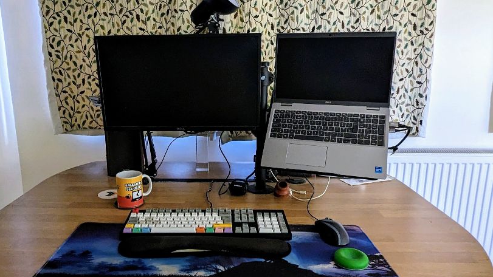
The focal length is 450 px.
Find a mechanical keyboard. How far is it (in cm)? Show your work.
Location: (206, 232)
Edges: (120, 233), (291, 233)
Span in the image = 291 - 120 = 171 px
True span ~ 44.0 cm
Distance from the camera = focal length * true span / span in the image = 450 * 44.0 / 171 = 115.8 cm
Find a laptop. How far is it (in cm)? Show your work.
Location: (330, 103)
Edges: (316, 171), (348, 33)
Span in the image = sqrt((348 - 316)**2 + (171 - 33)**2) = 142 px
True span ~ 47.6 cm
Distance from the camera = focal length * true span / span in the image = 450 * 47.6 / 142 = 150.8 cm
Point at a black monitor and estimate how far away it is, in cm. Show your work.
Location: (180, 82)
Edges: (99, 81), (259, 82)
Span in the image = sqrt((259 - 99)**2 + (82 - 81)**2) = 160 px
True span ~ 52.7 cm
Distance from the camera = focal length * true span / span in the image = 450 * 52.7 / 160 = 148.2 cm
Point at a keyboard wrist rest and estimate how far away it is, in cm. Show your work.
Location: (204, 243)
Edges: (119, 245), (290, 247)
Span in the image = sqrt((290 - 119)**2 + (247 - 245)**2) = 171 px
True span ~ 41.7 cm
Distance from the camera = focal length * true span / span in the image = 450 * 41.7 / 171 = 109.7 cm
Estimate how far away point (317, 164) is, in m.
1.460
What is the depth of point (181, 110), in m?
1.504
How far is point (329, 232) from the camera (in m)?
1.142
